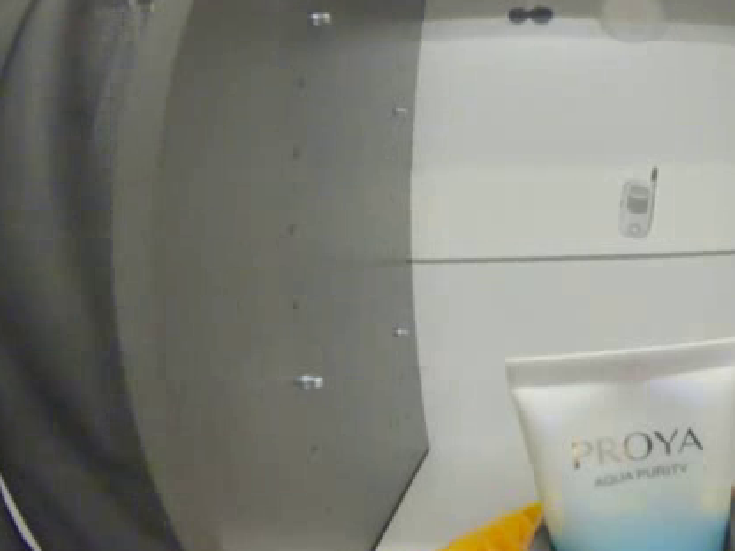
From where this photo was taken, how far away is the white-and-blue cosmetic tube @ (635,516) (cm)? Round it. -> 10 cm
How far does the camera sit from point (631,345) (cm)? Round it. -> 39 cm
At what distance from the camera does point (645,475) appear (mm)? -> 99 mm
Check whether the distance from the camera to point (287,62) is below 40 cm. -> yes
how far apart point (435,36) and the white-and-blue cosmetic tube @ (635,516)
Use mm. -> 443 mm
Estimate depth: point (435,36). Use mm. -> 439 mm
